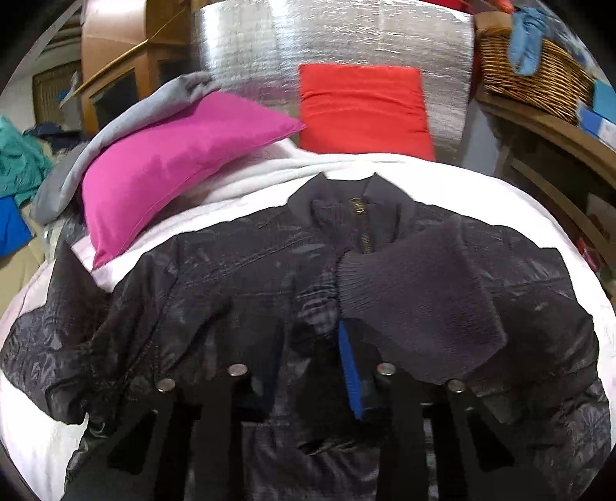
The black quilted puffer jacket @ [238, 293] and the pink pillow @ [173, 162] are 21.9 cm apart.
The z-distance from the camera to the black quilted puffer jacket @ [238, 293] is 19.9 cm.
The pink pillow @ [173, 162] has a depth from the camera of 26.7 cm.
The distance from point [303, 426] to point [205, 128] is 36.9 cm.
Between point [303, 426] and point [138, 261], the one that lies farther from the camera is point [138, 261].
When point [172, 289] and point [336, 287] are compared by camera distance, the farther is point [172, 289].
Along the camera's viewing axis, point [205, 128] is 28.1 cm out.
